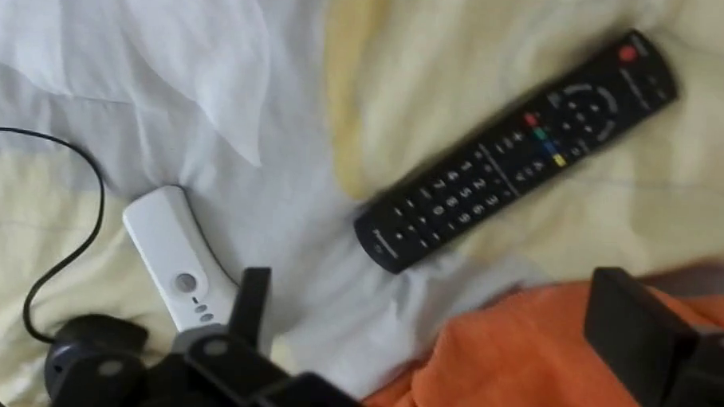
whether the black TV remote located at (518, 152) is farther from the viewer than the spot at pixel (107, 283)
Reply YES or NO.
NO.

Does the spot at pixel (628, 5) or the spot at pixel (81, 328) sit farther from the camera? Use a full sentence.
Of the spot at pixel (628, 5) and the spot at pixel (81, 328), the more remote from the camera is the spot at pixel (81, 328).

Could you estimate how far the spot at pixel (368, 137) is from the camera? Use a full sentence.
Relative to the camera, the spot at pixel (368, 137) sits at a depth of 15.2 in.

Tell me how far into the scene the spot at pixel (525, 194) sits, measured from the camera. Use a full sentence.
Seen from the camera, the spot at pixel (525, 194) lies at a depth of 15.2 in.

Please report the distance between the lens and the spot at pixel (349, 223). Use a full sentence.
The depth of the spot at pixel (349, 223) is 16.3 in.

Estimate the real-world distance between the black TV remote located at (518, 152) and the spot at pixel (349, 223). Use a full sentence.
In the real scene, the black TV remote located at (518, 152) and the spot at pixel (349, 223) are separated by 4.8 in, point to point.

i need the depth for the spot at pixel (552, 56)
Use a full sentence.
From where the picture was taken, the spot at pixel (552, 56) is about 14.2 in away.

